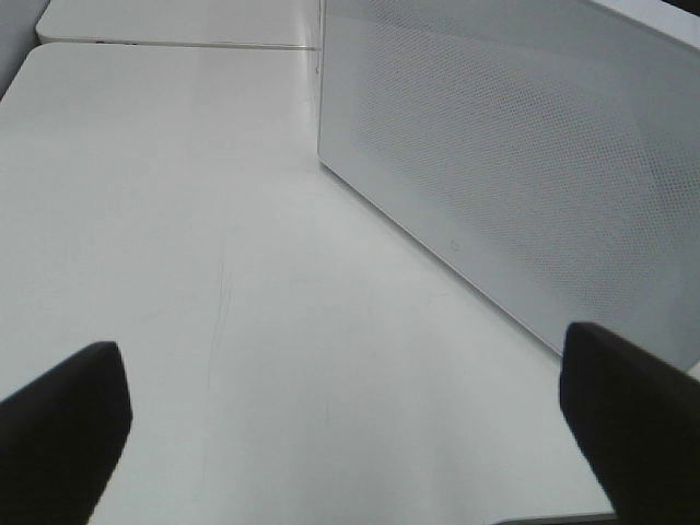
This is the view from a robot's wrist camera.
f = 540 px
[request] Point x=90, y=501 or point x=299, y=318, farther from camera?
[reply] Point x=299, y=318.
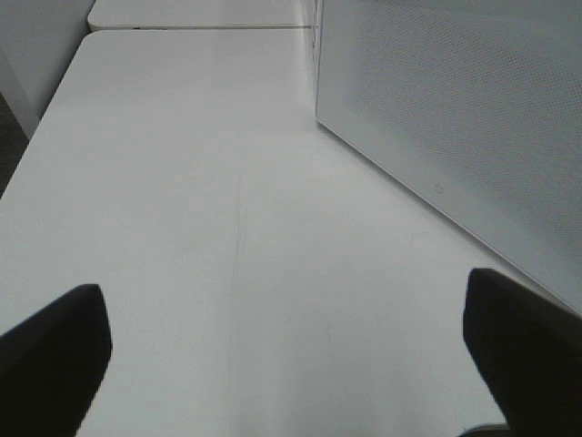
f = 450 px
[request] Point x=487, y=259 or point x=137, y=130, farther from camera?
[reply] Point x=137, y=130.
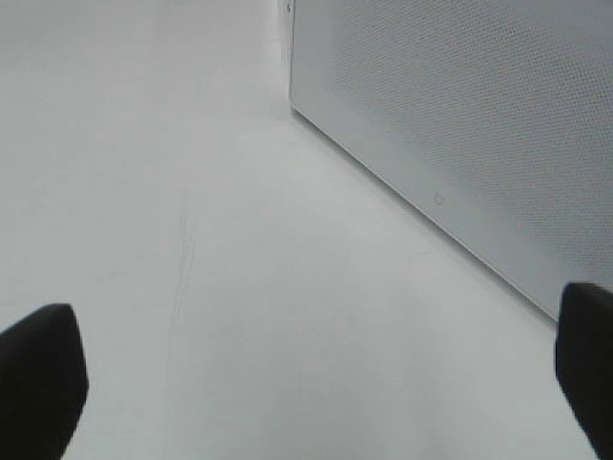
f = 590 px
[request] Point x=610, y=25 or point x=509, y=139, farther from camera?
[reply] Point x=509, y=139.
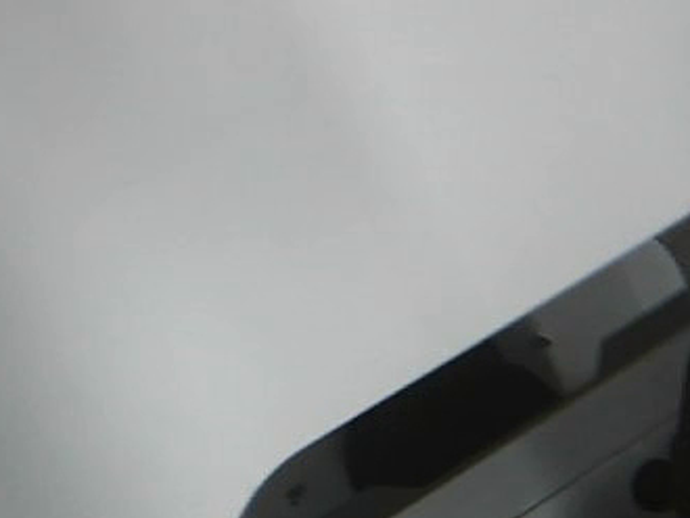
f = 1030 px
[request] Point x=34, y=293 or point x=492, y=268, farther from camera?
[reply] Point x=492, y=268.
